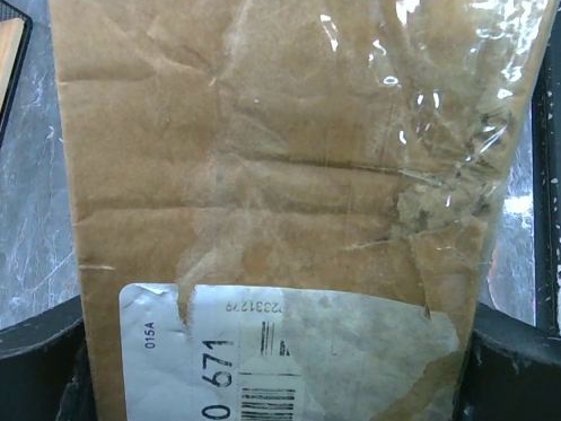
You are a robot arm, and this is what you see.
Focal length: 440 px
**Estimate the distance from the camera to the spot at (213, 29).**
about 60 mm

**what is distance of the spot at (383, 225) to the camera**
about 70 mm

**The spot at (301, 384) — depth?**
about 80 mm

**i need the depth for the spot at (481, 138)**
about 66 mm

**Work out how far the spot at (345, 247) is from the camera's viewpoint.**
about 71 mm

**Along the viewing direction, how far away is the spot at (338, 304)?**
about 75 mm

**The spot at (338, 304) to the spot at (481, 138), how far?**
about 35 mm

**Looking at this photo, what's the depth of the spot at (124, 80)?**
about 62 mm

